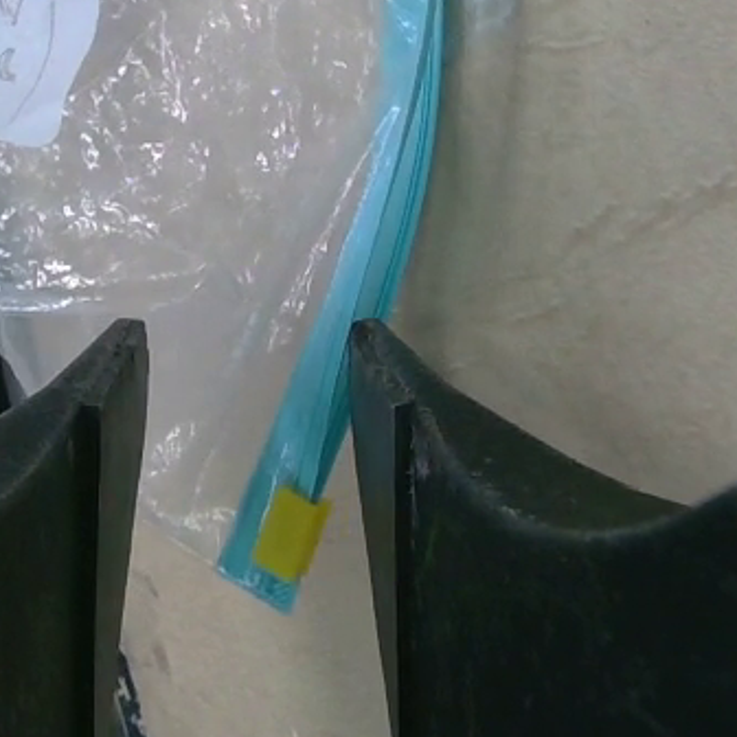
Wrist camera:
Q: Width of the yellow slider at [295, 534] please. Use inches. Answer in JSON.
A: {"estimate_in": 0.4}
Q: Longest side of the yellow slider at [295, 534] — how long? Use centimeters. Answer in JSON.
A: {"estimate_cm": 1.6}
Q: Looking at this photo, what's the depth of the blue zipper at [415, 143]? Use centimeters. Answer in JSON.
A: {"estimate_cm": 16.2}
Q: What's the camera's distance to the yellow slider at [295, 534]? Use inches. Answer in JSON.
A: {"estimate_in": 6.2}
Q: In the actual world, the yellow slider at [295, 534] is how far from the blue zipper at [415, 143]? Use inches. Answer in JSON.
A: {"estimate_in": 3.0}
